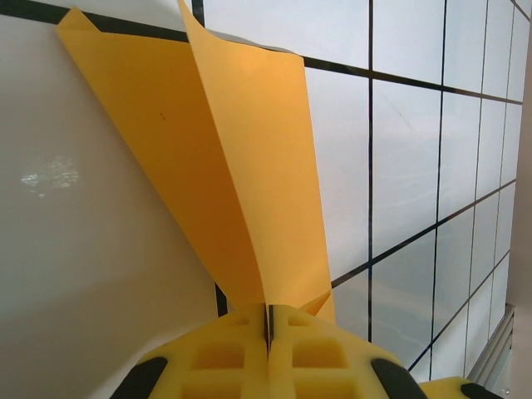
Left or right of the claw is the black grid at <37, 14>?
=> Pretty sure it's left.
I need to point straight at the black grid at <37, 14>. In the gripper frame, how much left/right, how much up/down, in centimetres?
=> Go 5.0 centimetres left and 7.7 centimetres up.
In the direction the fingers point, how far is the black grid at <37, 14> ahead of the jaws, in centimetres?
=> Approx. 1.2 centimetres.
